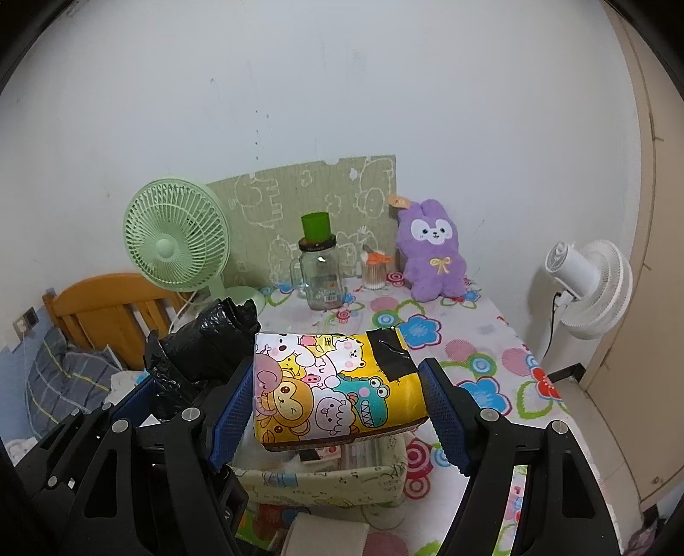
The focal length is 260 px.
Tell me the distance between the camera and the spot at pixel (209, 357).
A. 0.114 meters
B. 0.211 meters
A
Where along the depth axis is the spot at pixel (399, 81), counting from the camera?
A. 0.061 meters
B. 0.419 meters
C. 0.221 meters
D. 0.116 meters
B
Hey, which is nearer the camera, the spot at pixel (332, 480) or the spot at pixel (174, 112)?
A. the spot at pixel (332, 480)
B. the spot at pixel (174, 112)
A
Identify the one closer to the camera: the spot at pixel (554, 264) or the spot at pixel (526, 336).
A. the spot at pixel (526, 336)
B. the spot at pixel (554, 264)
B
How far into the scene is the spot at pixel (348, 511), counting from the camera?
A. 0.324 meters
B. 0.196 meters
B
